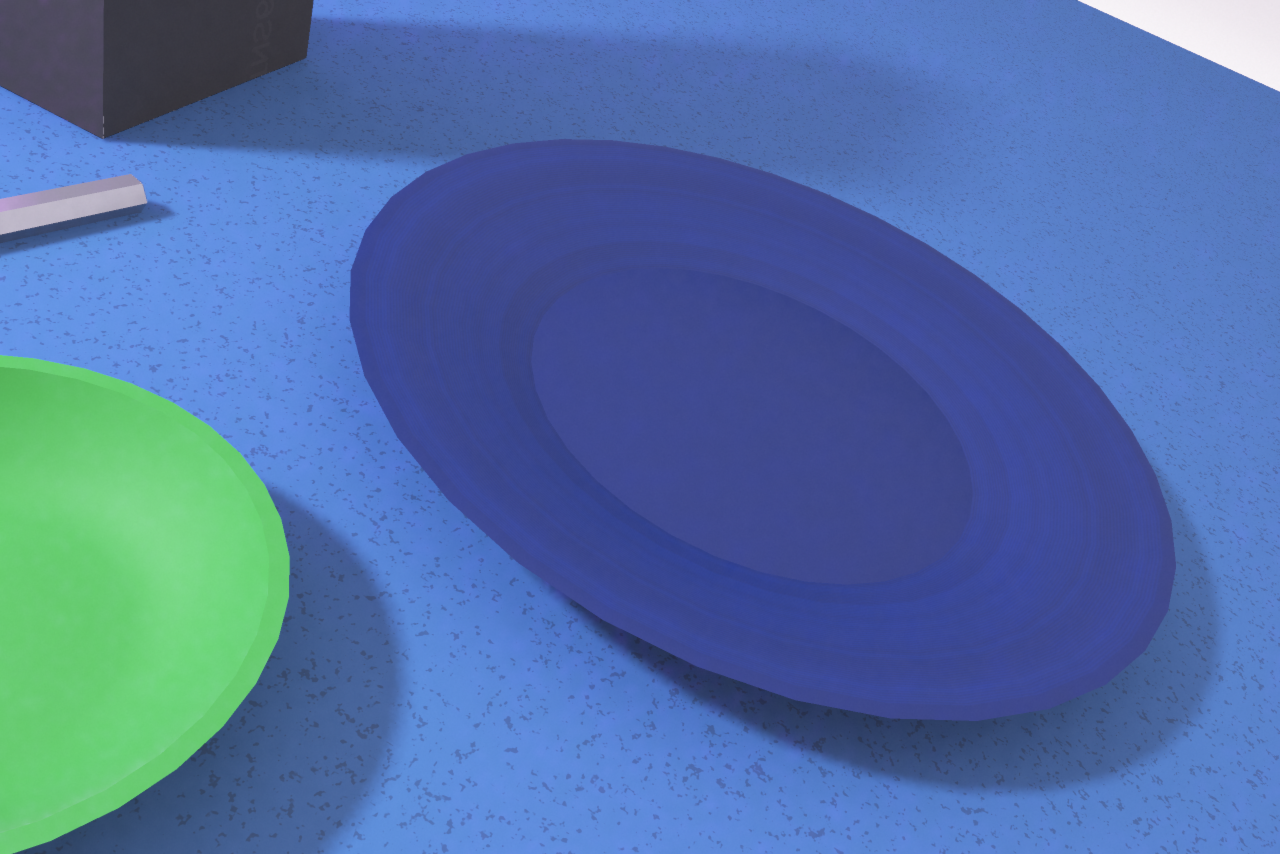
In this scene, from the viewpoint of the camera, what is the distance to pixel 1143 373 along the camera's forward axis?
352 millimetres

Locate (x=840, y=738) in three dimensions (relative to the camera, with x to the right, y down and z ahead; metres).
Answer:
(0.037, 0.057, 0.202)

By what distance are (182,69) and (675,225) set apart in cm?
13.5

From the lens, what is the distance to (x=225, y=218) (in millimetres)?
264

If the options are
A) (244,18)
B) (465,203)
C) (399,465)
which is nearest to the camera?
(399,465)

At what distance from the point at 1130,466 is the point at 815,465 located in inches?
3.20

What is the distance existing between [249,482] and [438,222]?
102mm

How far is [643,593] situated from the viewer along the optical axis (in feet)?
0.63

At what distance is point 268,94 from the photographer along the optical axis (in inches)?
12.37

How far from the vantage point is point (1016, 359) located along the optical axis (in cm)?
30.2

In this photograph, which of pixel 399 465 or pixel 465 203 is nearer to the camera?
pixel 399 465

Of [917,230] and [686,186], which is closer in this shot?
[686,186]

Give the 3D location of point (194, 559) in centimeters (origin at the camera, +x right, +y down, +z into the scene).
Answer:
(-7.1, 2.1, 17.7)

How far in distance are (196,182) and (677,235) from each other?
0.12 metres

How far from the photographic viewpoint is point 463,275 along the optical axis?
25.5 centimetres

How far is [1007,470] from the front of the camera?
27.2 cm

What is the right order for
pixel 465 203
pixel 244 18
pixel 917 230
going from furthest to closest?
pixel 917 230, pixel 244 18, pixel 465 203

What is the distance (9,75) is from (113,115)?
0.03 metres

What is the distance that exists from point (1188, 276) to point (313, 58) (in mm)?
328

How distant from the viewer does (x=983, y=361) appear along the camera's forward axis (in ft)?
0.99

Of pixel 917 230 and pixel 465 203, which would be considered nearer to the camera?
pixel 465 203

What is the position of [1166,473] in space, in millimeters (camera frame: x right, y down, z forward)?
(147, 13, 310)

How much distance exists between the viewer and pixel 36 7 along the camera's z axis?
258 millimetres
